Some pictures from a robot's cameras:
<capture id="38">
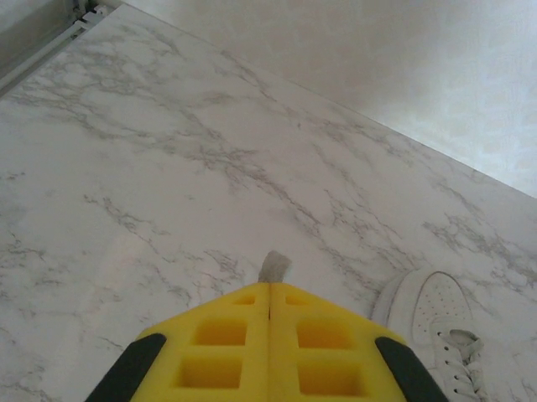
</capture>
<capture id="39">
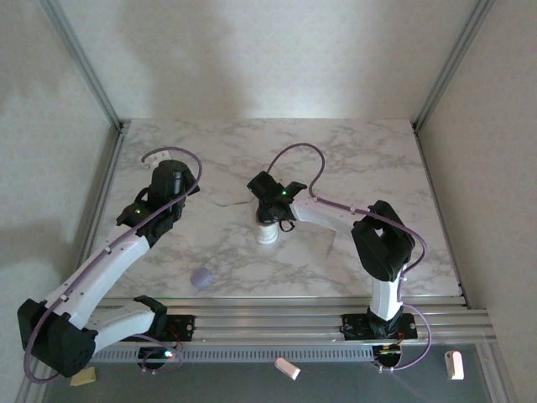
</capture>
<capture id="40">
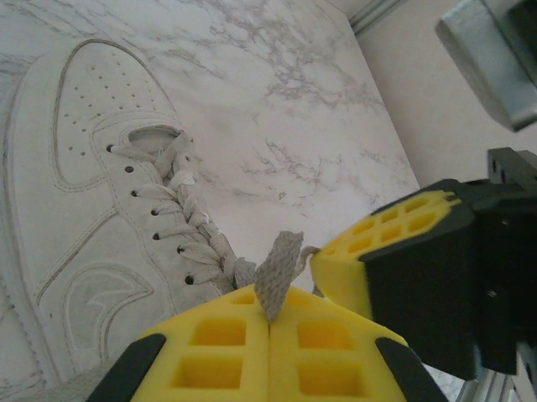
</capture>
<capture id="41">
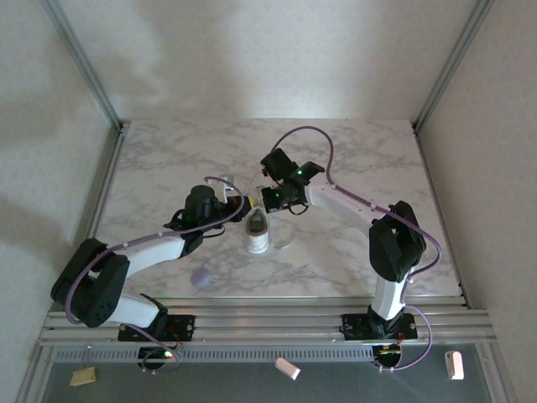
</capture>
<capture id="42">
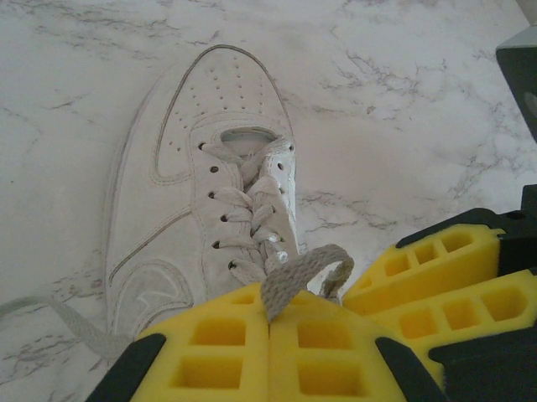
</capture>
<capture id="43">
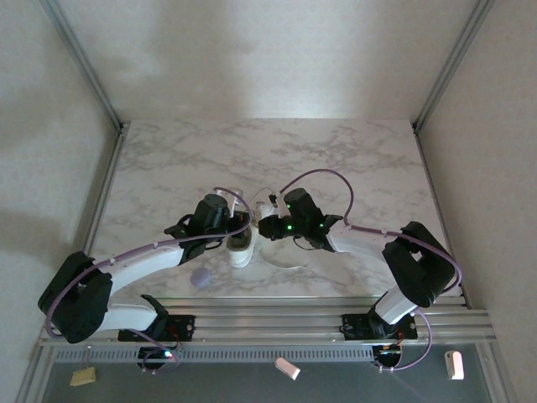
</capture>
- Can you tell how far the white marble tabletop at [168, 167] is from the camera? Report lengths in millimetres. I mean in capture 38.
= 392
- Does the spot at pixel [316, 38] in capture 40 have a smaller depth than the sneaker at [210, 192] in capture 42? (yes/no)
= No
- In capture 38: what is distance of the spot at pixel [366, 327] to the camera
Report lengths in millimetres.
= 69
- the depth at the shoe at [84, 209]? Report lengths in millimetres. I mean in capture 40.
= 145
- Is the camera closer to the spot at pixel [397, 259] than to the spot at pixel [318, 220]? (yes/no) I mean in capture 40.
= Yes
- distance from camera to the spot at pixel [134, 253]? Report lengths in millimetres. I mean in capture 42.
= 135
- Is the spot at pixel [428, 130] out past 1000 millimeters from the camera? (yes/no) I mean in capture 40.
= No
